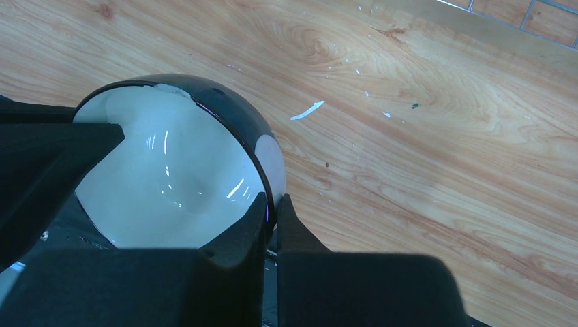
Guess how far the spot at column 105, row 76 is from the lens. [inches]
10.8 in
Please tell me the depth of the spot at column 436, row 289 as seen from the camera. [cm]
3.1 cm
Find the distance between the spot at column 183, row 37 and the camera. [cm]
26.6 cm
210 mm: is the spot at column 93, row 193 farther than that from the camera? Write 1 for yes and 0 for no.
0
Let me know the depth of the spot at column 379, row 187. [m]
0.269 m
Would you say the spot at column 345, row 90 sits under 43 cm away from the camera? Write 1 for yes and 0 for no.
1
